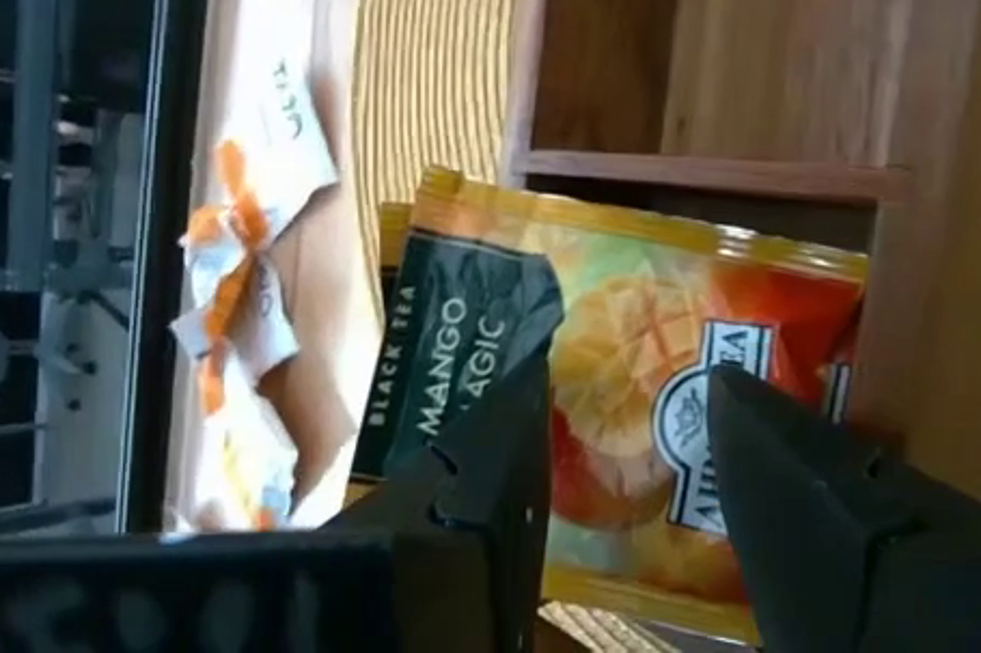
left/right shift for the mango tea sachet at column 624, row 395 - 0.3 centimetres left.
